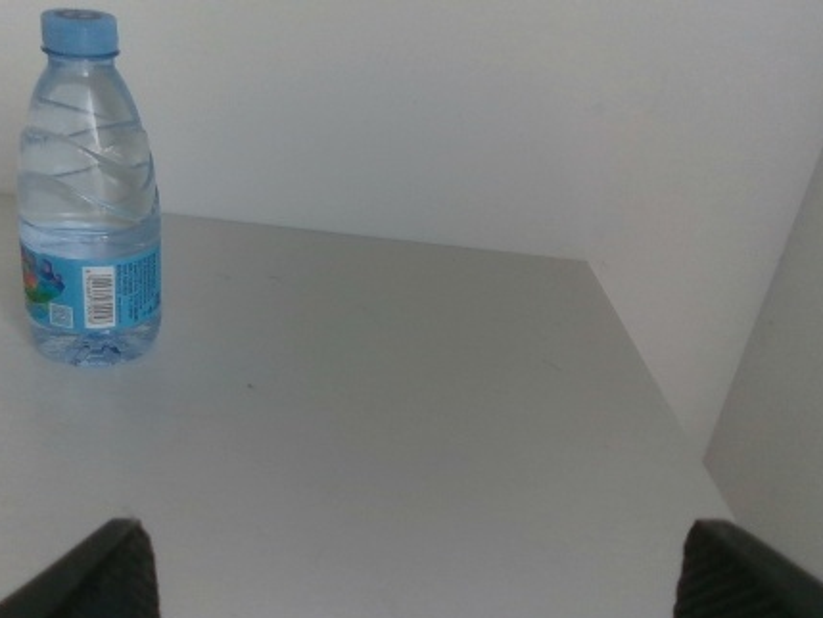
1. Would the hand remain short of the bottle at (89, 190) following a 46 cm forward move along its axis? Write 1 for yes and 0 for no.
0
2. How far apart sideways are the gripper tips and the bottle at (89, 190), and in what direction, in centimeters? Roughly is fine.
left: 14 cm
